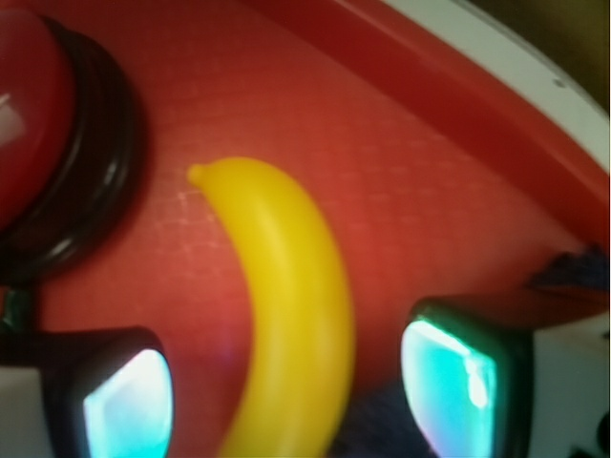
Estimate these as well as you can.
Input: I wonder if the spot at pixel 269,434 is further away from the camera than the spot at pixel 178,173.
Output: No
Input: Please give distance of the spot at pixel 255,406 from the spot at pixel 178,173.
Output: 7.1 cm
Input: Which of the two, the spot at pixel 577,114 or the spot at pixel 255,406, is further from the camera?
Output: The spot at pixel 577,114
